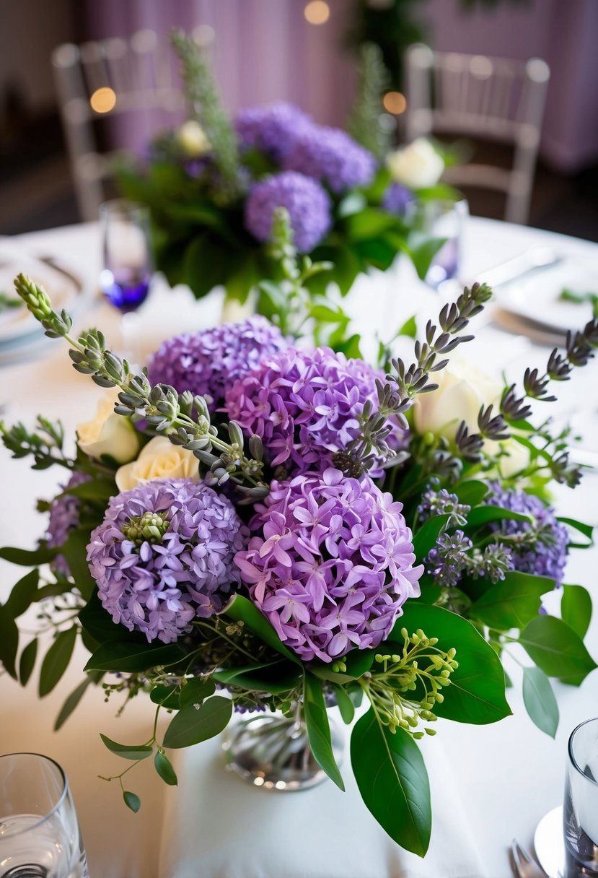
[INFO] the lavender sprig at (155, 401) longest visible dimension: 20cm.
[INFO] width of the purple lilac cluster at (330, 564): 11cm.
[INFO] the purple lilac cluster at (330, 564) vs the drinking glass at (126, 263) closest: The purple lilac cluster.
[INFO] width (the drinking glass at (126, 263)): 5cm.
[INFO] the silver vase distance from viewpoint: 96cm.
